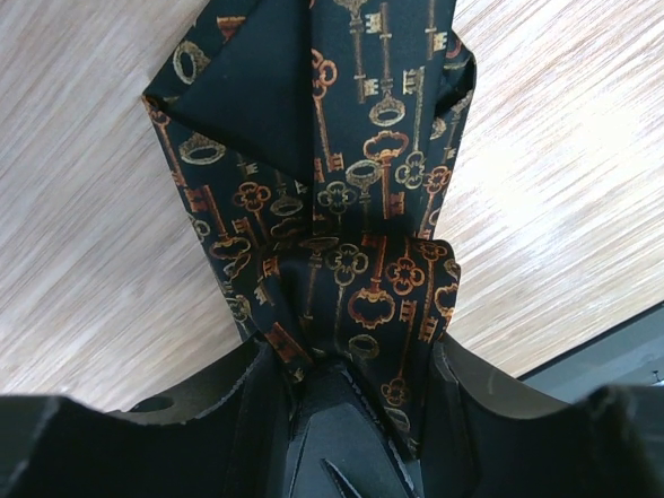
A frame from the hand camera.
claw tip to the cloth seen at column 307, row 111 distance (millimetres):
69
